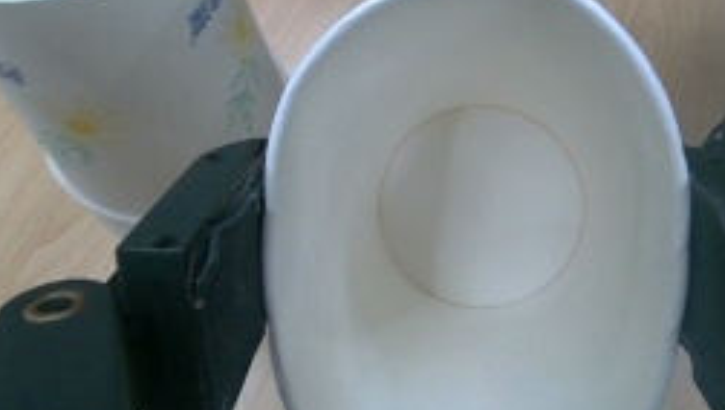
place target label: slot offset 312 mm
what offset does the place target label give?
312 mm

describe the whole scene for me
A white paper-type cup is held between two dark gripper jaws, with its open top facing the camera so the empty inside shows. Behind it on the left is another white cup with a blue, yellow and green floral print. The background is a light wood-look surface.

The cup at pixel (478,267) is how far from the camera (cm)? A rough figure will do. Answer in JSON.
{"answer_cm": 11}

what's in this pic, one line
A dark gripper squeezing an empty white cup, with a floral-patterned cup next to it on a wood-look surface.

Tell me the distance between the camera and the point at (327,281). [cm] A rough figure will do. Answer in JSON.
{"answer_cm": 10}

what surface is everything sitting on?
It looks like a light wood or wood-look surface.

